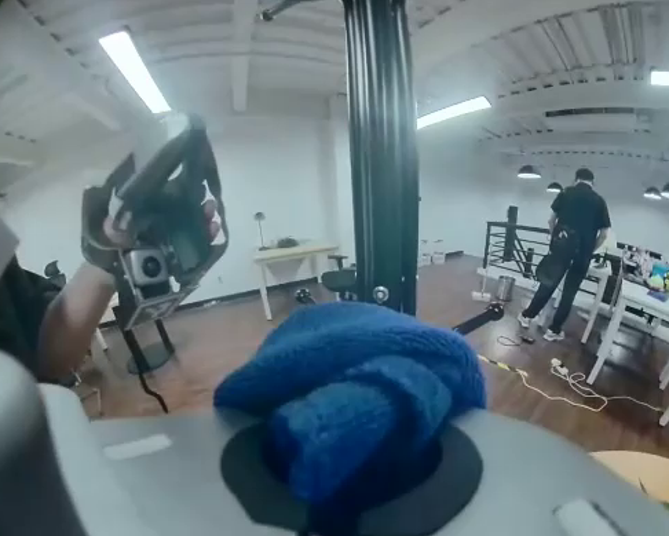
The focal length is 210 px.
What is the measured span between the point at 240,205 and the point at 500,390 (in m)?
3.624

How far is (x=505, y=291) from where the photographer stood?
2340 mm

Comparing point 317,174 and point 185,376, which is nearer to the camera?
point 185,376

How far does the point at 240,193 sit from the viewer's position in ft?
9.286

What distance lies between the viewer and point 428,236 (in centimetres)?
417.9

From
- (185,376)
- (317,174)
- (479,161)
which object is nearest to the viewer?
(185,376)

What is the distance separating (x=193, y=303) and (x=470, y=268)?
201.38 inches

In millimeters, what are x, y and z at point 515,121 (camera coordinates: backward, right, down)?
(-2591, 3268, -2829)

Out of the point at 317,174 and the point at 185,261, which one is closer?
the point at 185,261

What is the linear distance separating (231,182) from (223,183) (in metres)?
0.116

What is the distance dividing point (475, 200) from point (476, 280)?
258.0cm

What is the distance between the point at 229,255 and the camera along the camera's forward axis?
299.4 cm

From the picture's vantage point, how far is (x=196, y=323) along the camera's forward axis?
8.319ft

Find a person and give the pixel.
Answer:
[573,255]

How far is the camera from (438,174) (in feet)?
12.606

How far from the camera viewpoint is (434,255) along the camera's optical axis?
4265 mm

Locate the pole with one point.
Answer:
[383,138]

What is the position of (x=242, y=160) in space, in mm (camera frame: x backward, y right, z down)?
(-2720, -1318, -1521)

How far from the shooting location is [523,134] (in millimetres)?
3024

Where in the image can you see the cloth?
(353,394)
